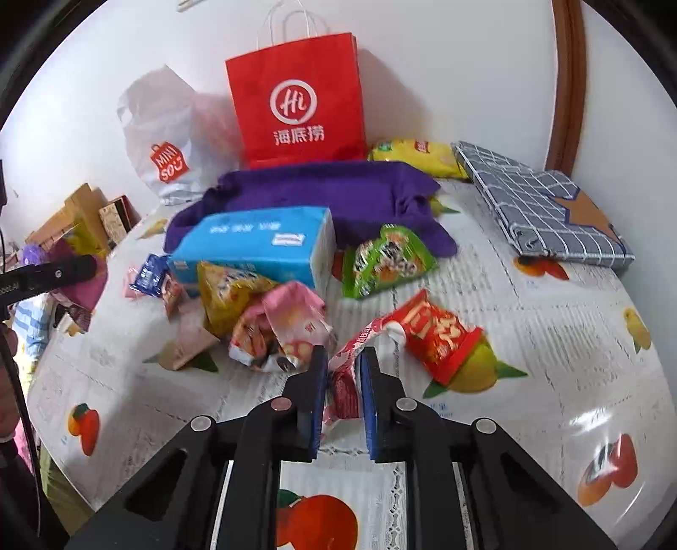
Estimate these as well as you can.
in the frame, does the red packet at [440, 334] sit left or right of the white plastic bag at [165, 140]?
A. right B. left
A
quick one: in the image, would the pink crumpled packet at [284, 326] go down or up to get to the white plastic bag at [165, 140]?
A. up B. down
A
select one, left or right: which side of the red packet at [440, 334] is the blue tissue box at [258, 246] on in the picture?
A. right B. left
B
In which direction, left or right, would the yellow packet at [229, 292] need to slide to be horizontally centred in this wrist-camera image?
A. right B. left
A
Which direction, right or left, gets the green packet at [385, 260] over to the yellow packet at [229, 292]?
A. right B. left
B
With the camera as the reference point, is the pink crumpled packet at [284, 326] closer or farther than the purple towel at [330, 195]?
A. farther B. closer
B
